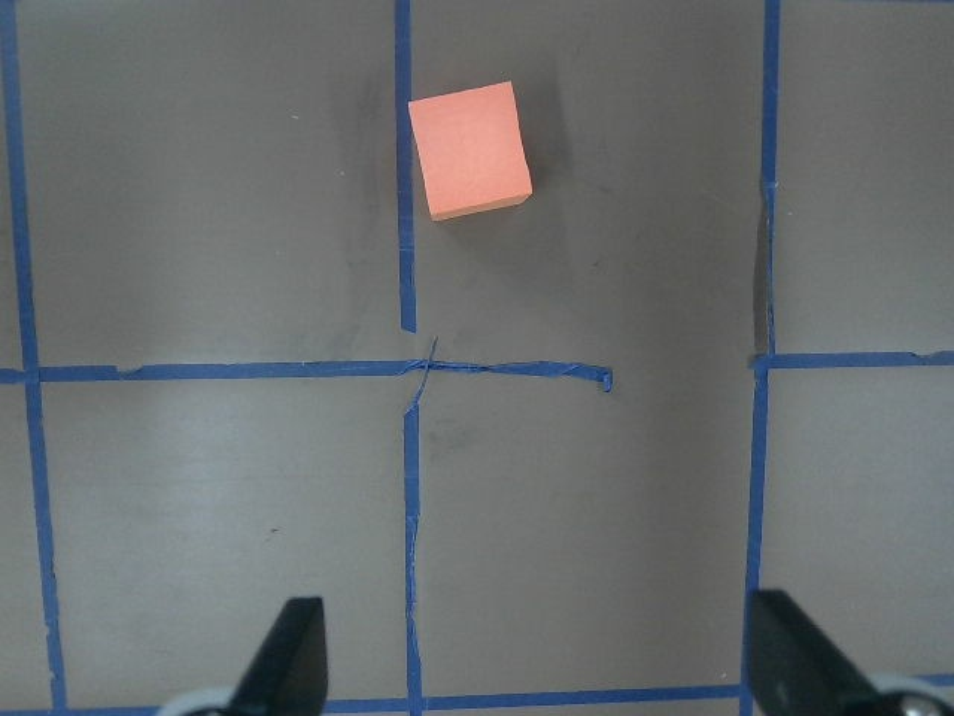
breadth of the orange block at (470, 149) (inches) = 2.3
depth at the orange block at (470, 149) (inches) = 15.3
